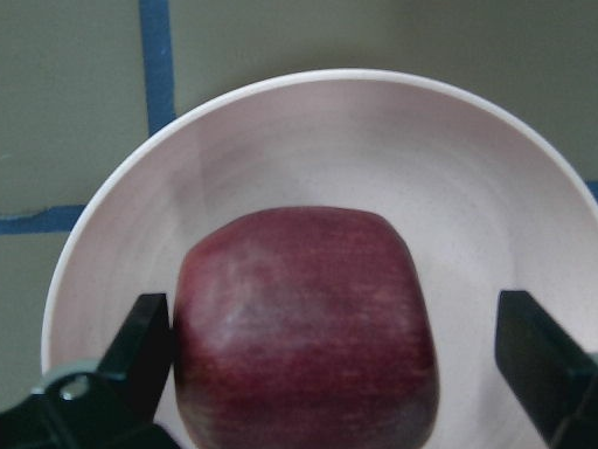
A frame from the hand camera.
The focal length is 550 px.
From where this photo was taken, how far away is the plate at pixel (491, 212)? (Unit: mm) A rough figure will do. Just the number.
193

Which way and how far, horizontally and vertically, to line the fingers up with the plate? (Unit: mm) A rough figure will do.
right: 58, up: 18

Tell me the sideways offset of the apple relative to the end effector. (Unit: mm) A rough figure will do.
left: 7

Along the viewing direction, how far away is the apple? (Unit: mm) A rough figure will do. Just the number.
124

